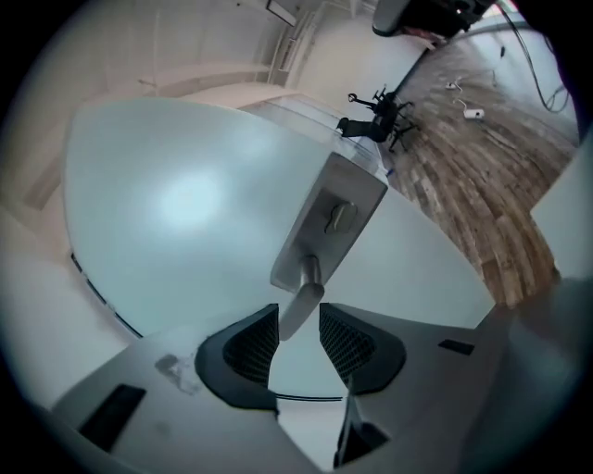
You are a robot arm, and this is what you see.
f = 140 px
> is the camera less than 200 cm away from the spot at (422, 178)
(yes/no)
yes
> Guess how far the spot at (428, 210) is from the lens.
94.9 cm
